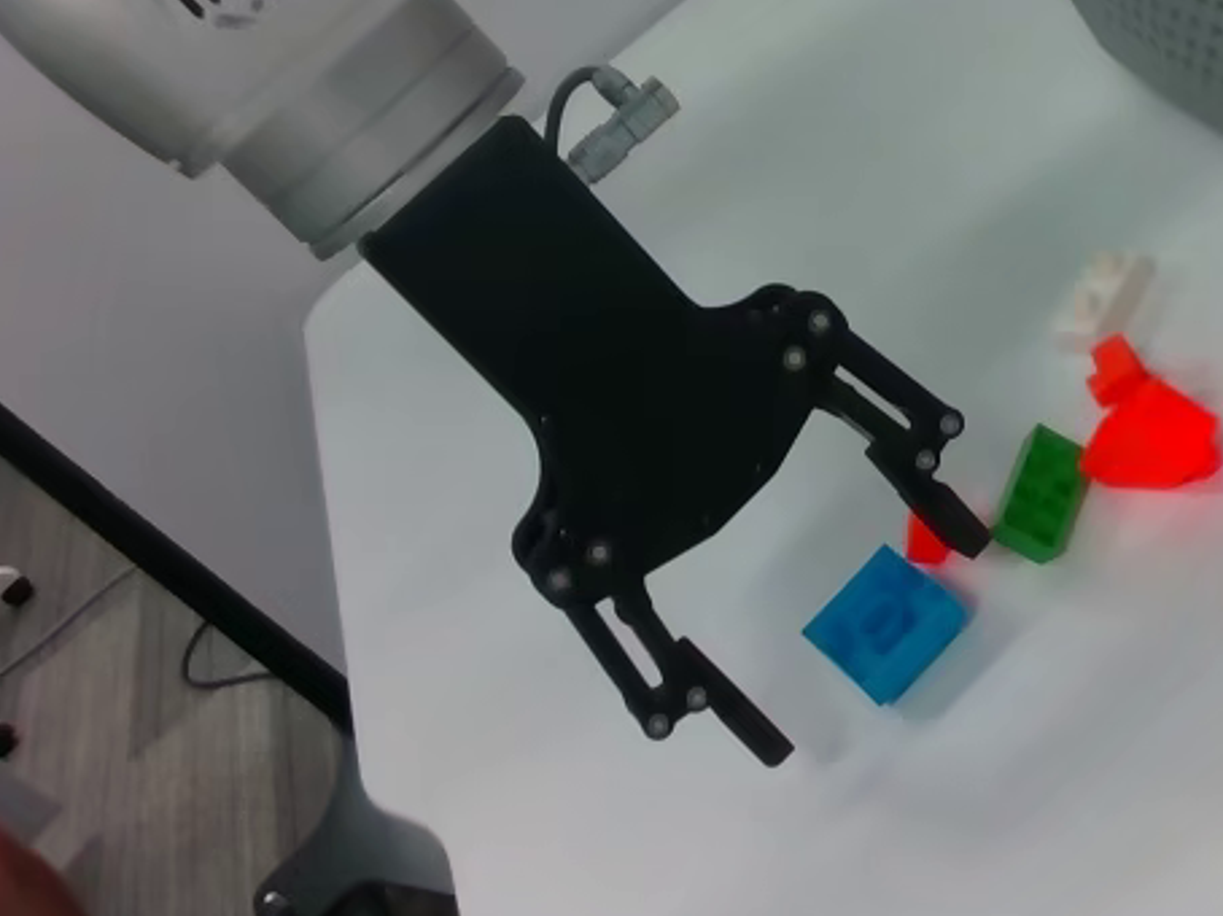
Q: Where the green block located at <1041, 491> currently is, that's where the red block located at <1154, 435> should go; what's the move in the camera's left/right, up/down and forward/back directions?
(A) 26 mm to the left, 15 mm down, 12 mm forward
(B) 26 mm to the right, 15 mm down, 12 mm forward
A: (A)
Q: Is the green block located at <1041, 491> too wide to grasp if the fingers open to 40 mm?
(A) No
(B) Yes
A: (A)
